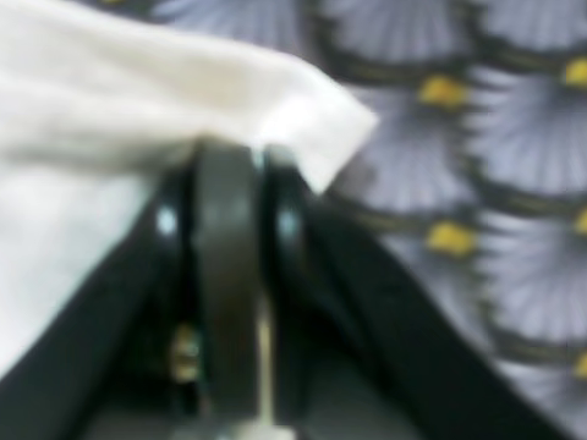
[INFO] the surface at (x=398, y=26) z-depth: 11.9 cm
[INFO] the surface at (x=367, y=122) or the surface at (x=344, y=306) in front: the surface at (x=344, y=306)
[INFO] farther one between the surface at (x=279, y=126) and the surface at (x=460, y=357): the surface at (x=279, y=126)
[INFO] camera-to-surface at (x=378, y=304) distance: 8.1 cm
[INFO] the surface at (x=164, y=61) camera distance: 11.1 cm
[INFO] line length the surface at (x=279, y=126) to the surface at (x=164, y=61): 2.2 cm
